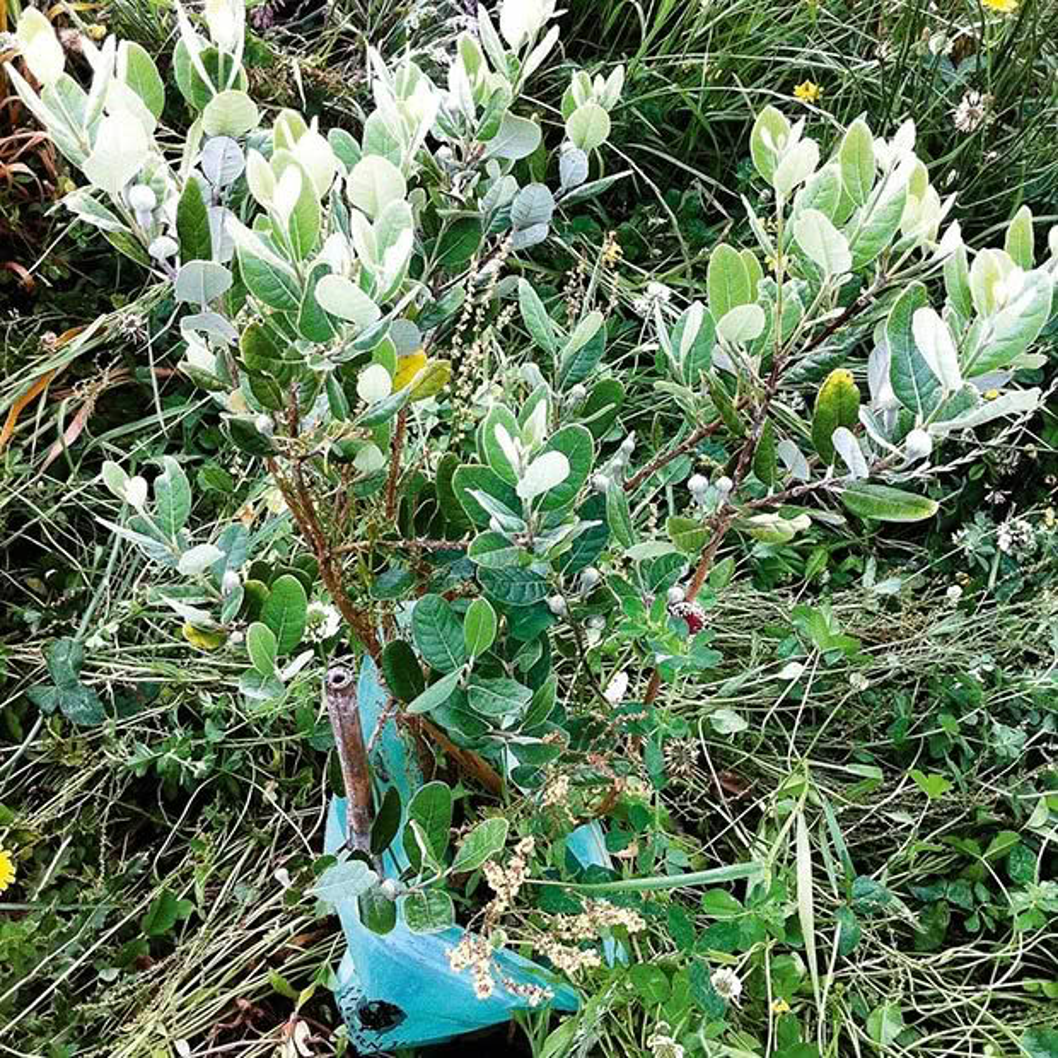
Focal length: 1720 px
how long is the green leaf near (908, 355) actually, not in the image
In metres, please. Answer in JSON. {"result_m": 0.058}
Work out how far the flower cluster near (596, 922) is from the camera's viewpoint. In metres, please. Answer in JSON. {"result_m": 0.899}
